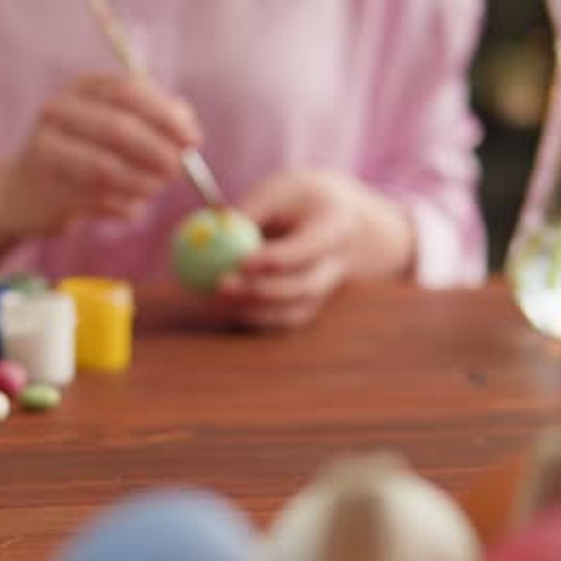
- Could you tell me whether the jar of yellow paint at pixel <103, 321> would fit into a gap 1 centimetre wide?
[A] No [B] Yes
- [A] No
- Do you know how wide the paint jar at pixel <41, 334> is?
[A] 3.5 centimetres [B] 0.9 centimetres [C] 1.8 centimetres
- [A] 3.5 centimetres
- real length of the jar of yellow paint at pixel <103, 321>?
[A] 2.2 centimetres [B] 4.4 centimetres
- [B] 4.4 centimetres
